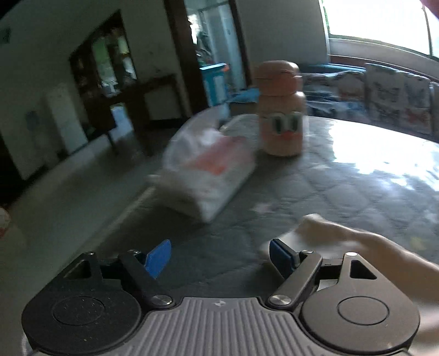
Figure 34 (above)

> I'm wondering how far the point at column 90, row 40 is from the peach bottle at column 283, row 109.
About 4.350 m apart.
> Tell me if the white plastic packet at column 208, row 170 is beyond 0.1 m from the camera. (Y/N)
Y
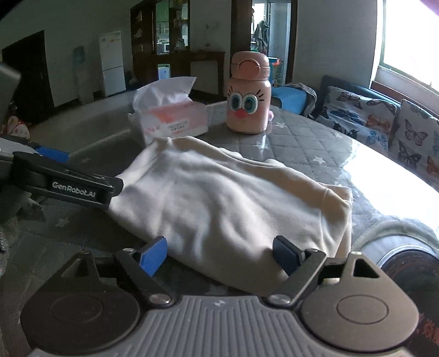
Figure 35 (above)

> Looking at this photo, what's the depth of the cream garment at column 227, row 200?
The camera is 0.195 m from the cream garment at column 227, row 200.
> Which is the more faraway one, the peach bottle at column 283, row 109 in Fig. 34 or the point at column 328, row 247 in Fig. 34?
I'd go with the peach bottle at column 283, row 109 in Fig. 34.
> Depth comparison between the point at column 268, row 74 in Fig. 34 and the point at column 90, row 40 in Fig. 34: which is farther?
The more distant is the point at column 90, row 40 in Fig. 34.
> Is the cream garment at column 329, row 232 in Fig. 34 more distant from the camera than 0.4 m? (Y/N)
N
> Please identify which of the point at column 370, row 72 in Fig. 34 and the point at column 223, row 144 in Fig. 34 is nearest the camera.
Should be the point at column 223, row 144 in Fig. 34.
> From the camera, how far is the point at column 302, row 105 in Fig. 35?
Around 1.356 m.
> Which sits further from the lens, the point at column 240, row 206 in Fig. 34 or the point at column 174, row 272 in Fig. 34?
The point at column 240, row 206 in Fig. 34 is the farther one.
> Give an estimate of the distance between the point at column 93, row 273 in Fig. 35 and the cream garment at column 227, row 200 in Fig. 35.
0.145 m or so.
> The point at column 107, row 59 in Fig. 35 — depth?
3.106 m.
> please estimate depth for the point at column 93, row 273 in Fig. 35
About 0.063 m from the camera.
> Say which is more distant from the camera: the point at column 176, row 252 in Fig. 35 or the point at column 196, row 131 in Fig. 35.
The point at column 196, row 131 in Fig. 35 is further.
